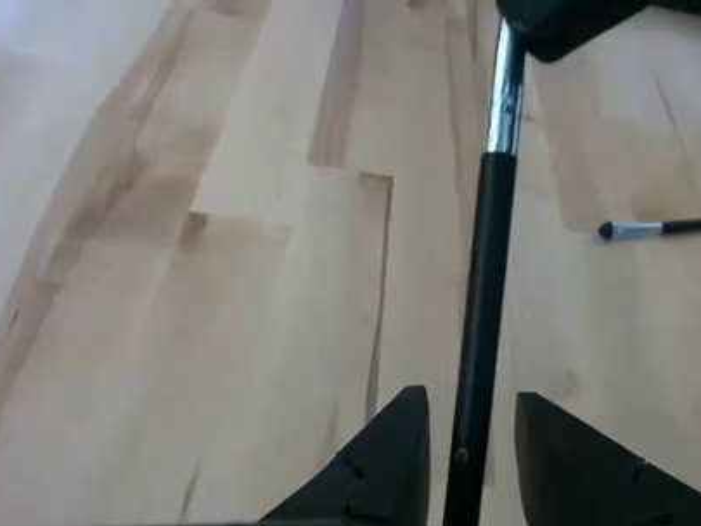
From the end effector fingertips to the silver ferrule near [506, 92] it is 6 cm.
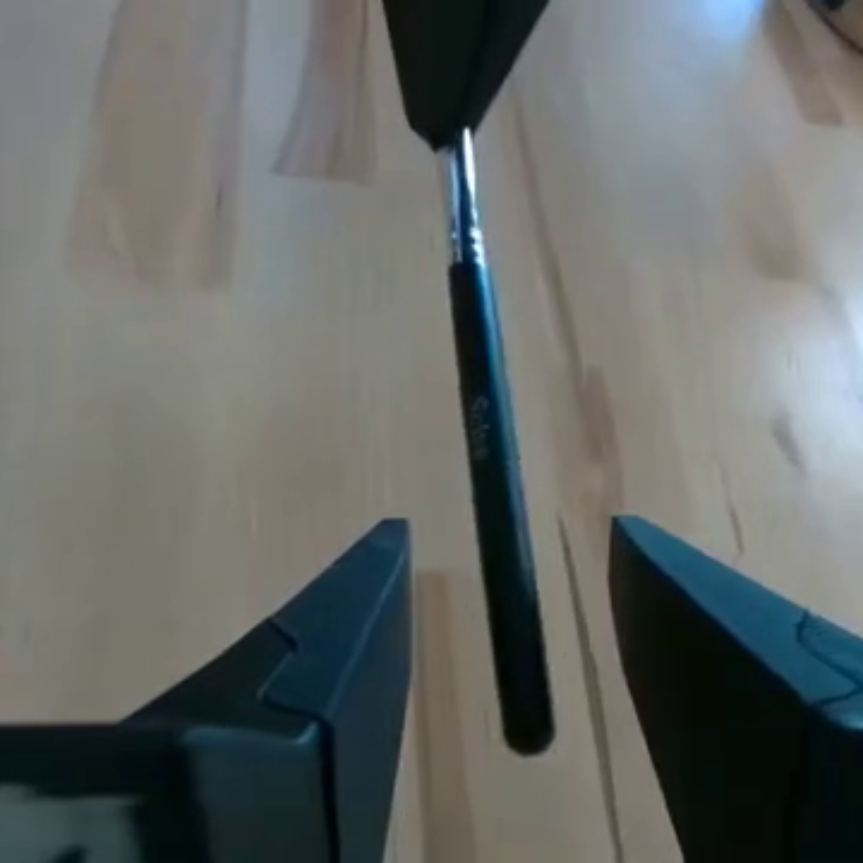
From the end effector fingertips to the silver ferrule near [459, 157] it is 10 cm.
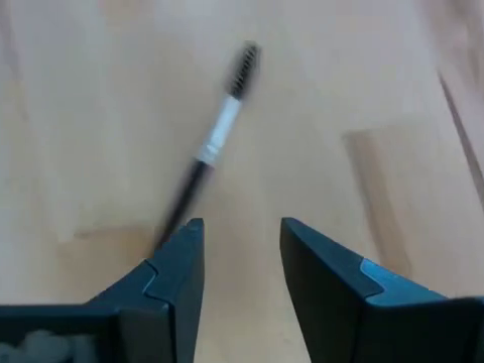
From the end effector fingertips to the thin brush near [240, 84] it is 7 cm.
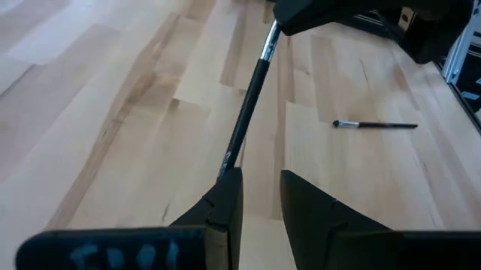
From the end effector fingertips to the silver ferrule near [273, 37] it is 7 cm.
